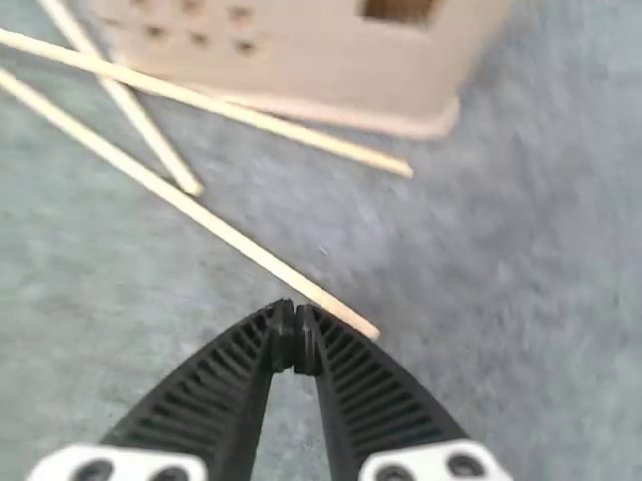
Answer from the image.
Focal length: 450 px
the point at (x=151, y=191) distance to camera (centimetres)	17.7
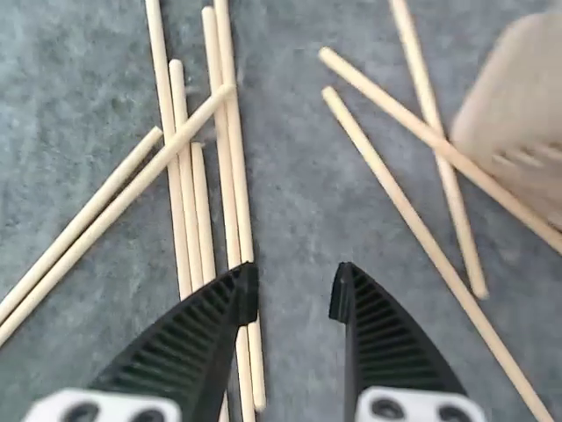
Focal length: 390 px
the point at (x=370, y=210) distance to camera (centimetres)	17.3
